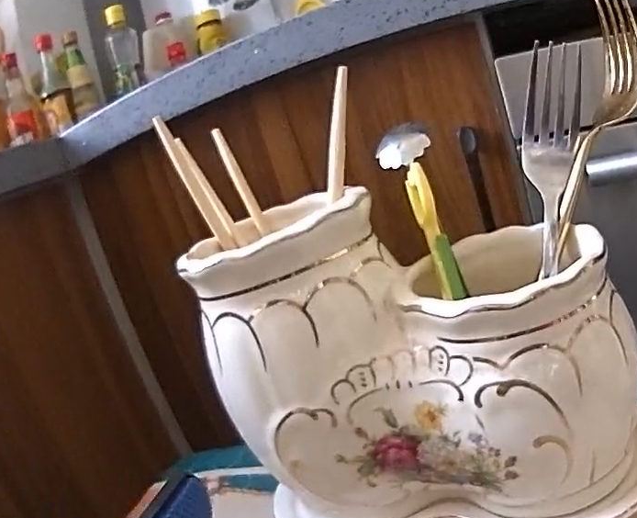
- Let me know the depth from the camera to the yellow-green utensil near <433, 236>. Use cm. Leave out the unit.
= 22.5
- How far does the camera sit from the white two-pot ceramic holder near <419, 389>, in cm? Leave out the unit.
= 19.1
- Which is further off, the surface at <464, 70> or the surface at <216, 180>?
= surface at <216, 180>
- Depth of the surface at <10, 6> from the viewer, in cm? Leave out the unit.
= 90.8
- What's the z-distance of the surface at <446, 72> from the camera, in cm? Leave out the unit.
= 45.4
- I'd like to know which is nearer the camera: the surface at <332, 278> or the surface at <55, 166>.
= surface at <332, 278>
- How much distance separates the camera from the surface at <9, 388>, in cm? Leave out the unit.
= 48.7
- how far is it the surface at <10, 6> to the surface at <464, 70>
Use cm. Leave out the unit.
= 93.2
